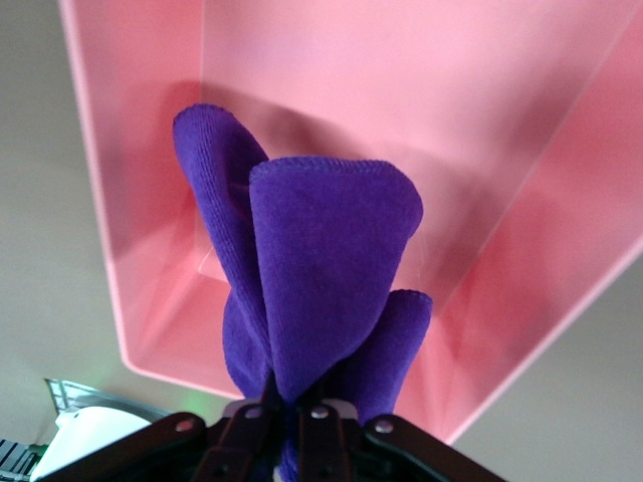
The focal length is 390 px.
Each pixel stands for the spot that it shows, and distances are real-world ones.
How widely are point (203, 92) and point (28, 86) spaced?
0.128 metres

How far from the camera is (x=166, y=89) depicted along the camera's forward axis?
21.1 cm

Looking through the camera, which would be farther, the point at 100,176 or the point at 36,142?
the point at 36,142

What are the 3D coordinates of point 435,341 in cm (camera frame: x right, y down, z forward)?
(9.4, 8.4, 32.7)

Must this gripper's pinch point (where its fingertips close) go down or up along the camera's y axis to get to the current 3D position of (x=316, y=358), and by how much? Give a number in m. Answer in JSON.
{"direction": "up", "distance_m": 0.018}

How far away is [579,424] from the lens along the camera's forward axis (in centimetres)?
41.4

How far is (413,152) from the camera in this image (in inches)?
10.04

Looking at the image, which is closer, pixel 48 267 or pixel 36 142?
pixel 36 142

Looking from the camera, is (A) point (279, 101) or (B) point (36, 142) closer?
(A) point (279, 101)

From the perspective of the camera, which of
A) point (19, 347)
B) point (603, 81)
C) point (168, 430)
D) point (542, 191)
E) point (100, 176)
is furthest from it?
point (19, 347)

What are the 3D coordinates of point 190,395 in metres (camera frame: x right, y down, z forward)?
(-0.171, 0.195, 0.495)

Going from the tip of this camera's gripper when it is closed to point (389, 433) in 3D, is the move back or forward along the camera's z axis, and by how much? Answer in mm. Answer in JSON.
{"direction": "back", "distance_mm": 58}

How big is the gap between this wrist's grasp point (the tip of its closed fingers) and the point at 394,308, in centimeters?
5.2

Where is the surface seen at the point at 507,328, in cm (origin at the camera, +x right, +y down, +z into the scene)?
(10.8, 5.1, 22.6)

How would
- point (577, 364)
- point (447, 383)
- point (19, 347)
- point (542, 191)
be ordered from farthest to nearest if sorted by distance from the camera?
point (19, 347) > point (577, 364) > point (447, 383) > point (542, 191)

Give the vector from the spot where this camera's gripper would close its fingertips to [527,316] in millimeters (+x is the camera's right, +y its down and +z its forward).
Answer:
(122, -19, 47)

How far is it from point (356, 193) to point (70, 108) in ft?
0.785

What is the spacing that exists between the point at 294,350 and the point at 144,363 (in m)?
0.199

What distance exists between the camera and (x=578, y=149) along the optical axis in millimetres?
208

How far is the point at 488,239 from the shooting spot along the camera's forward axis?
28.3 cm

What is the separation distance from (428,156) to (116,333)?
38.5 centimetres

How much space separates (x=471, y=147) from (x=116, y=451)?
23.9 centimetres

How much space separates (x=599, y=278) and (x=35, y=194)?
15.76 inches

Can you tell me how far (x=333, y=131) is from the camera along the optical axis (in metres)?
0.254

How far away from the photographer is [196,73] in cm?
23.7

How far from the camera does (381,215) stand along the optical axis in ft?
0.494

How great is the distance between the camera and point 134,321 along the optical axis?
26.8 cm
